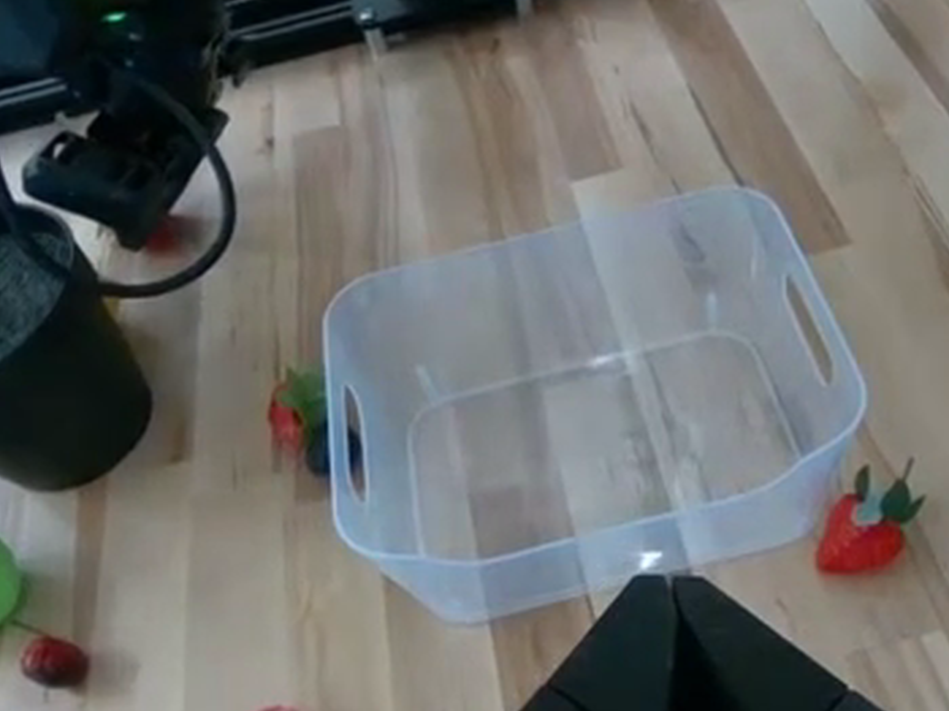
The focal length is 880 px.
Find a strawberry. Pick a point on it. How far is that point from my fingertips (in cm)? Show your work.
Where the fingertips would meet: at (685, 624), depth ~ 11.0 cm
Strawberry: at (871, 516), depth ~ 35.2 cm
Ahead = object depth - fingertip depth = 35.2 - 11.0 = 24.2 cm
Right of the fingertips ~ 9.7 cm
Down from the fingertips ~ 0.0 cm
Total distance = sqrt(ahead**2 + right**2 + down**2) = sqrt(24.2**2 + 9.7**2 + 0.0**2) = 26.1 cm
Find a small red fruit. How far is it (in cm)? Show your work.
Pixel: (58, 663)
Edge pixels: (22, 652), (86, 673)
Apparent size = sqrt((86 - 22)**2 + (673 - 652)**2) = 67 px
Real size ~ 2.6 cm
Depth = focal length * real size / apparent size = 880 * 2.6 / 67 = 34.1 cm
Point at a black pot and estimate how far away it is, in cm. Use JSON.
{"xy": [44, 419], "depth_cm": 38.5}
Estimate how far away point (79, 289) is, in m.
0.381
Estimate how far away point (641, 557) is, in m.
0.353
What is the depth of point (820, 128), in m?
0.499
